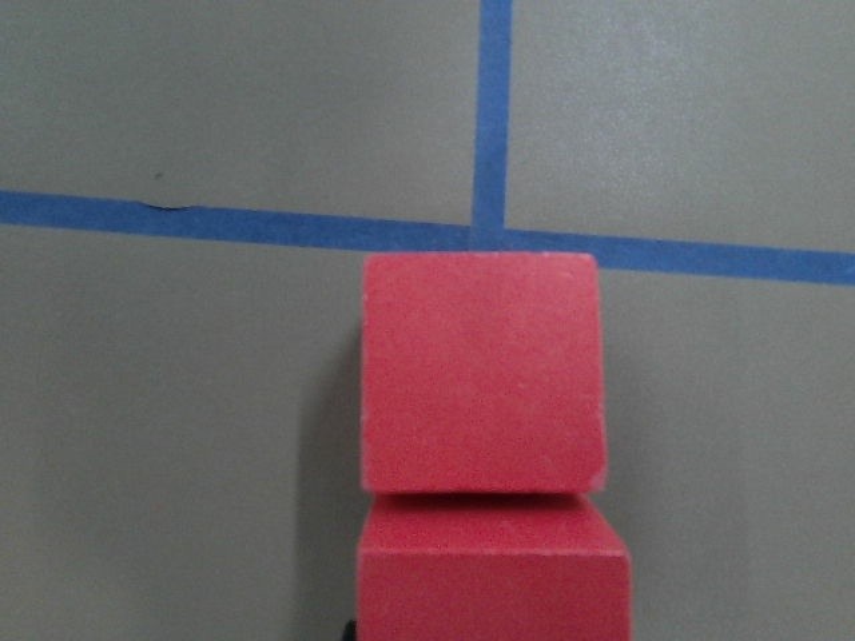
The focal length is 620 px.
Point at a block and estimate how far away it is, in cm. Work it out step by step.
Position in the image: (482, 343)
Endpoints: (484, 253), (484, 492)
Apparent span = 492 - 253 = 239 px
True span ≈ 4.9 cm
Depth = focal length × true span / apparent span = 620 × 4.9 / 239 = 12.7 cm
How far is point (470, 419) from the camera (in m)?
0.126
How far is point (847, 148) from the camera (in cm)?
18.8
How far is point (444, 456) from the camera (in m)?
0.125
